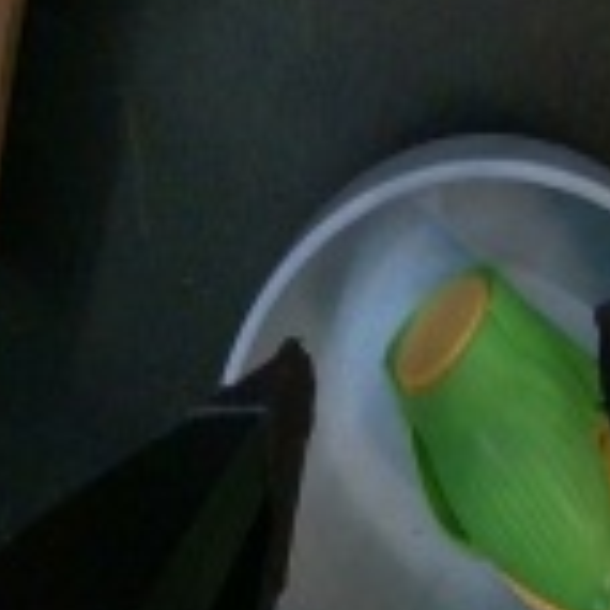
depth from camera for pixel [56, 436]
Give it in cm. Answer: 25.3 centimetres
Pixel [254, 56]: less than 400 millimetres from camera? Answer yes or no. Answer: Yes
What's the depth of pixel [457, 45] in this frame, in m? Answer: 0.191 metres
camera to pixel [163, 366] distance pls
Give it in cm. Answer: 23.8 centimetres
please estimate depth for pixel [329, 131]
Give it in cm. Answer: 20.5 centimetres
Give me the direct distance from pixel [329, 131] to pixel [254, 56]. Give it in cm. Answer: 2.2 centimetres
